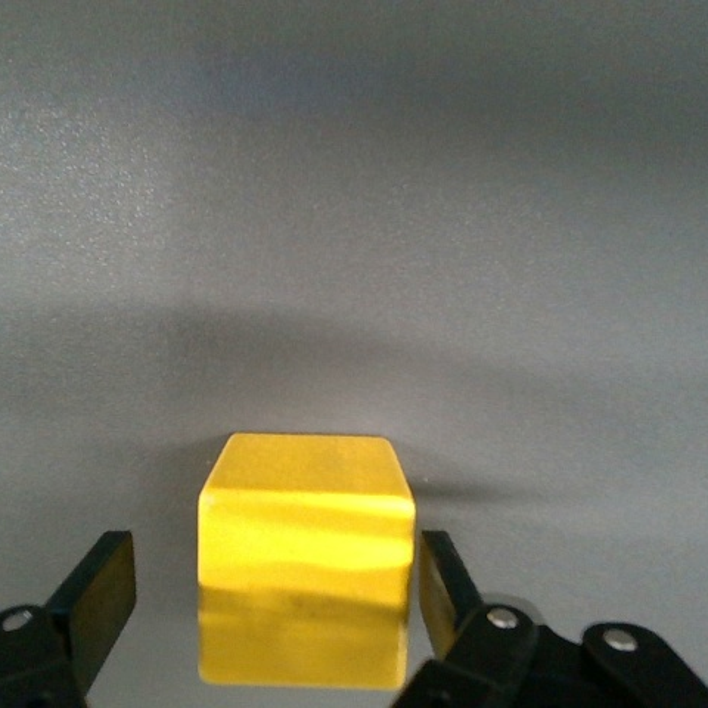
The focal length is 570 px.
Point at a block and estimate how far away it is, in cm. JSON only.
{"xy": [307, 539], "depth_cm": 12.7}
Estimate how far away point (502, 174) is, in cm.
16.3
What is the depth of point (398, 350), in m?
0.170
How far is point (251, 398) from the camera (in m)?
0.173
